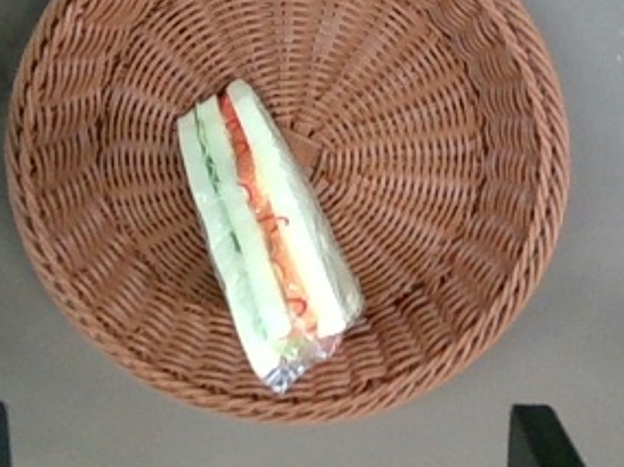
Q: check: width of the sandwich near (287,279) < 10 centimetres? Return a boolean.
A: true
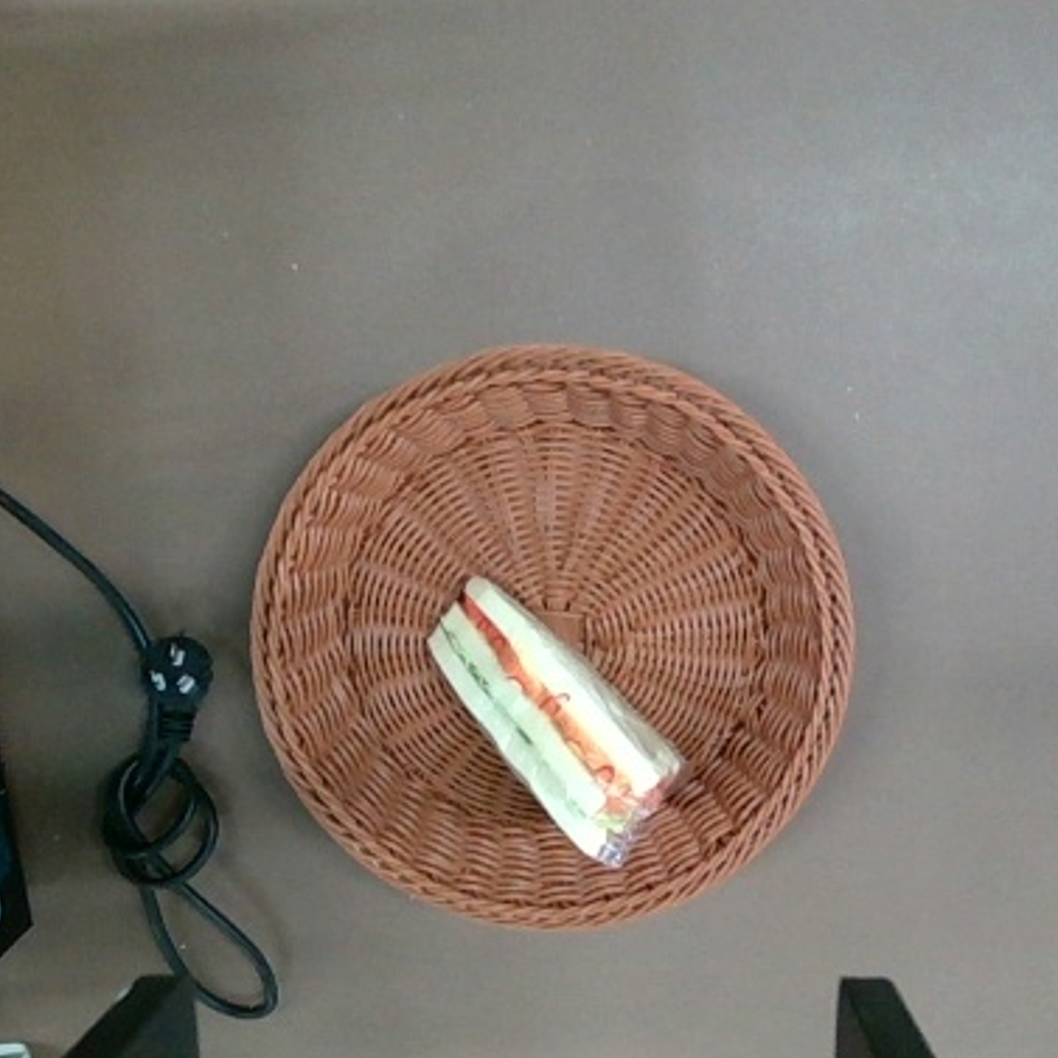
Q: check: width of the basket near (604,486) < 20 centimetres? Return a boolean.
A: false
